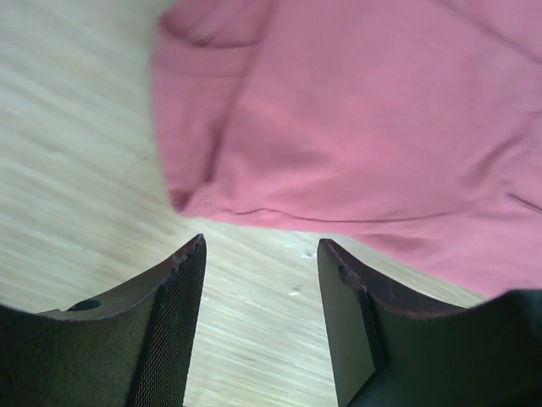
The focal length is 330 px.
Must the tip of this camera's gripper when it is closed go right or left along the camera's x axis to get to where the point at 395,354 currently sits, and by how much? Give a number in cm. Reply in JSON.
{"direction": "right", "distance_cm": 2.7}

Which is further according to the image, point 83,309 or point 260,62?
point 260,62

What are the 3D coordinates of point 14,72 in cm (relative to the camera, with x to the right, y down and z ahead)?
(-16.0, -8.3, 20.5)

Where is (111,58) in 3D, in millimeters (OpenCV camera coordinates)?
(-99, -91, 204)

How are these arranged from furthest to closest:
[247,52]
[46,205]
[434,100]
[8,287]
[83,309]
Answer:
[8,287] → [46,205] → [434,100] → [247,52] → [83,309]

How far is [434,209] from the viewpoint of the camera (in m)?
0.270

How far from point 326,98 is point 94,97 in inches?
6.00

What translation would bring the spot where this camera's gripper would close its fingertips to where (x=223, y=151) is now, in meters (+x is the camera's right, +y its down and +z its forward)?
(-0.031, -0.056, 0.087)

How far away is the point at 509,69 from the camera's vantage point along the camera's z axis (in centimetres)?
21.9

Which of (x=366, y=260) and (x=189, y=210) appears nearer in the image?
(x=189, y=210)

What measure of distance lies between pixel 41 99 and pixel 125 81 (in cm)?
5.7

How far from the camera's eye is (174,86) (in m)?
0.214

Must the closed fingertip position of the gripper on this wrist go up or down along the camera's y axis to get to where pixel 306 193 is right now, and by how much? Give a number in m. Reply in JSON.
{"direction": "up", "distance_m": 0.027}

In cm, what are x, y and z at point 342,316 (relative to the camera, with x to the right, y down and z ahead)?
(2.2, 3.5, 10.5)

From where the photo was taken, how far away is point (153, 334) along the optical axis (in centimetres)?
8.0

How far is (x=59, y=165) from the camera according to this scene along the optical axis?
9.30 inches

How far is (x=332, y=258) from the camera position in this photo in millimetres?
120

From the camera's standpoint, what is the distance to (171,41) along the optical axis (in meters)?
0.201

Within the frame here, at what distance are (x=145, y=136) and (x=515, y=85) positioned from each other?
25.6 centimetres

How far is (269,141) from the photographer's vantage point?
235mm

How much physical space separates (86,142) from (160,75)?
72mm

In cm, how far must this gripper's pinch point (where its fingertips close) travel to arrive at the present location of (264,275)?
15.3

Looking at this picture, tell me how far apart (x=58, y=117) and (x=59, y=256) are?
0.120m

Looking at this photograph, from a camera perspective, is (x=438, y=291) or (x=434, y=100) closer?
(x=434, y=100)

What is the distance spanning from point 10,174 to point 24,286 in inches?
4.35

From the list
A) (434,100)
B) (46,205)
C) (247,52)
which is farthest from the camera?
(46,205)

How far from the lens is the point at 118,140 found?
23.0 centimetres
